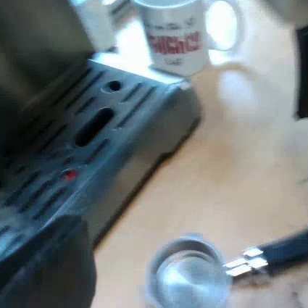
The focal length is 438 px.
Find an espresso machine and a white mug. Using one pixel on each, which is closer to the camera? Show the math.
Espresso machine: at (26, 47), depth ~ 41.2 cm
White mug: at (175, 25), depth ~ 48.9 cm
Comparison: 41.2 < 48.9
Closer: espresso machine
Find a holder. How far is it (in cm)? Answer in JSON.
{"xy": [189, 279], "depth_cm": 33.9}
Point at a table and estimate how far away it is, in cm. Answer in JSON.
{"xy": [258, 163], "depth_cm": 44.0}
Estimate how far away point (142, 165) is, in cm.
40.3
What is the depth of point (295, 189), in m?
0.416
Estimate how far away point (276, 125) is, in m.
0.476
